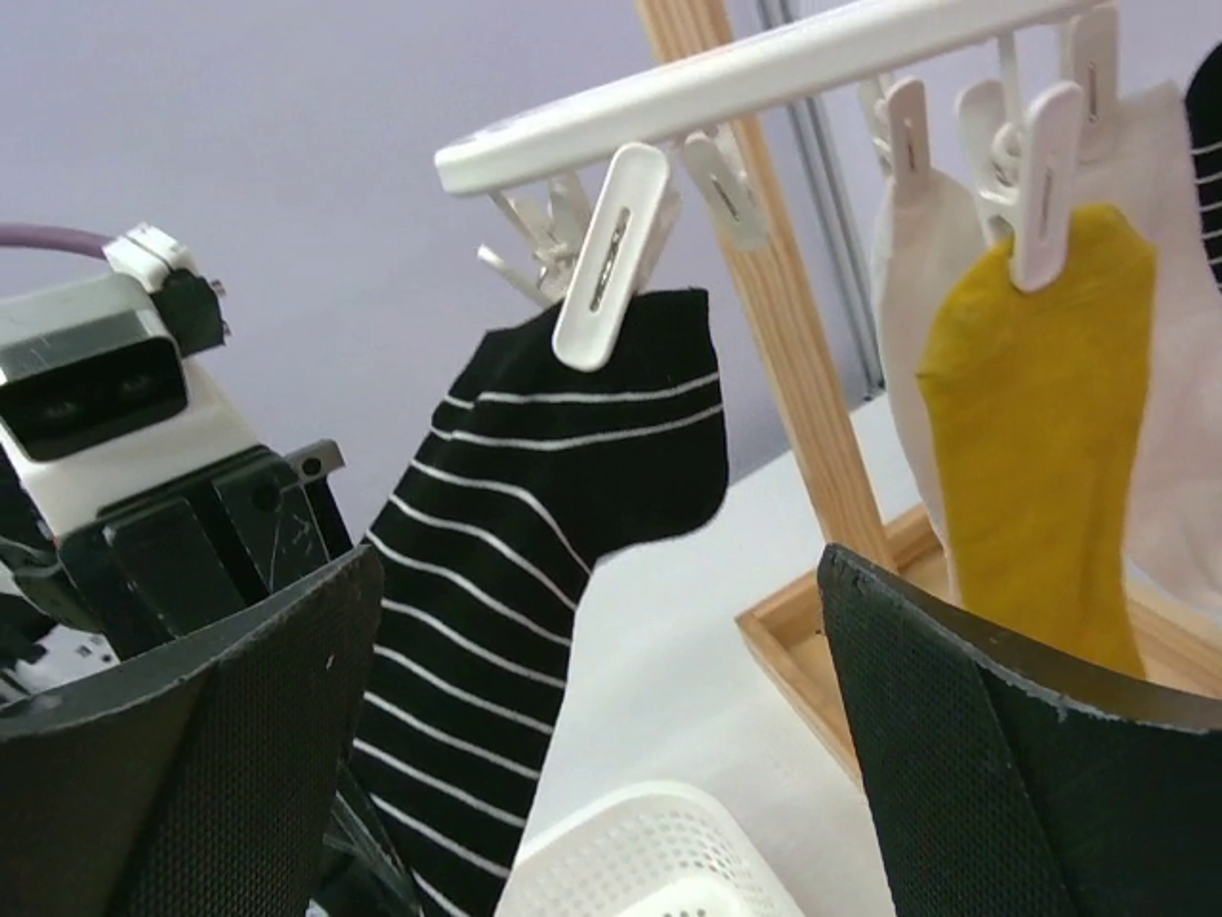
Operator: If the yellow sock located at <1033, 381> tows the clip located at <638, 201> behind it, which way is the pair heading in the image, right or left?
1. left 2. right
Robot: 2.
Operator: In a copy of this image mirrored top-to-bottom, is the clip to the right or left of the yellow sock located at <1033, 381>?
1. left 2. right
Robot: 1.
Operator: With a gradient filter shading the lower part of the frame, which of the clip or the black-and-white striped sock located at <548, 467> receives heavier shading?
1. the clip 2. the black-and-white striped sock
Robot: 2.
